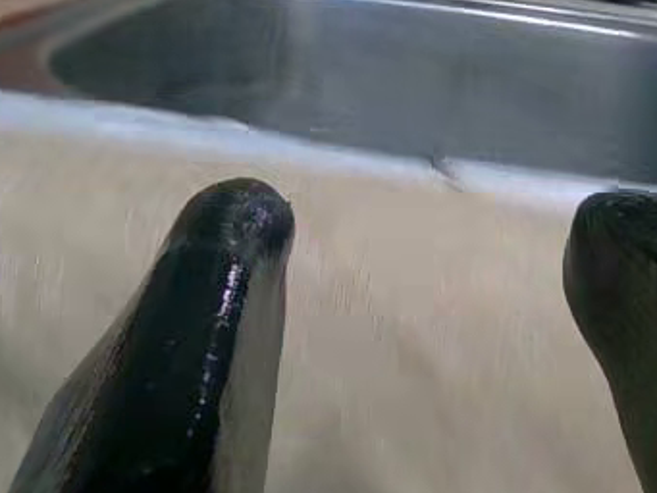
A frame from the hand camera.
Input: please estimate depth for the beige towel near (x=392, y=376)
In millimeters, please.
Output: 200
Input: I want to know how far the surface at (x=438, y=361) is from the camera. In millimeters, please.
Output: 197
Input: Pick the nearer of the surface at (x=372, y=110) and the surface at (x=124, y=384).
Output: surface at (x=124, y=384)
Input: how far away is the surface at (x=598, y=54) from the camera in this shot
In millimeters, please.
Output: 592
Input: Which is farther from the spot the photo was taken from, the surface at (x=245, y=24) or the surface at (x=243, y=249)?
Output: surface at (x=245, y=24)
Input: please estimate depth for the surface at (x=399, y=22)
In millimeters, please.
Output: 613
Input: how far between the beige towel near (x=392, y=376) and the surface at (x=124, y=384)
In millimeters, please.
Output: 140
